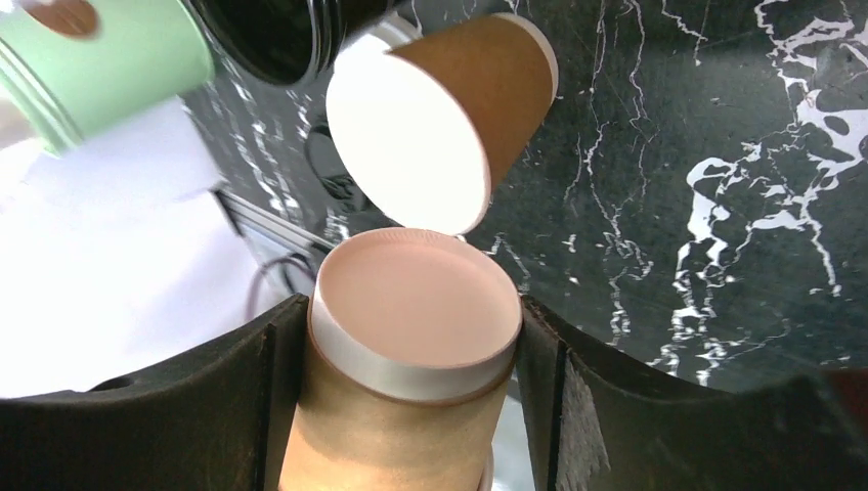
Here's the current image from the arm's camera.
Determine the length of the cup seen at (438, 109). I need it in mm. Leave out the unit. 112
